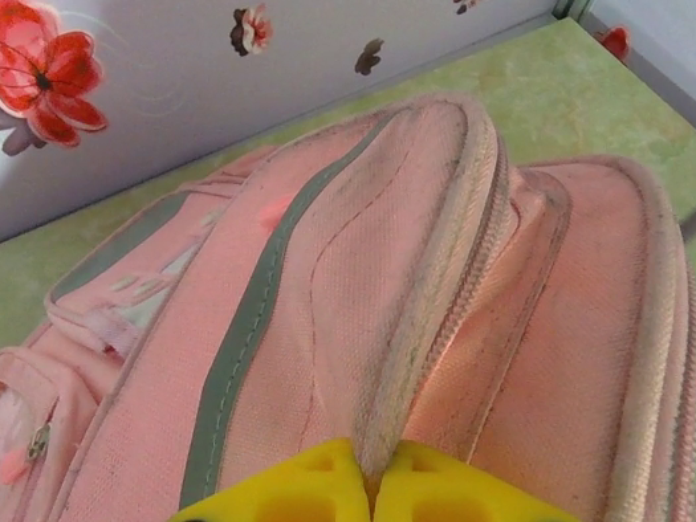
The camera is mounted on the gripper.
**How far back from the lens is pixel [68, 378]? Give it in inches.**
12 in, roughly.

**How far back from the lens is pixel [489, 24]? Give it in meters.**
0.60 m or so.

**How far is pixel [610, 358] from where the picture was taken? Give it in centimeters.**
Depth: 9 cm.

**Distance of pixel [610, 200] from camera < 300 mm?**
yep

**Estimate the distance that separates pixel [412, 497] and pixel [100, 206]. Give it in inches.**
I'd say 17 in.

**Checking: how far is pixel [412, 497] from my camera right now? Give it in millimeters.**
69 mm from the camera.

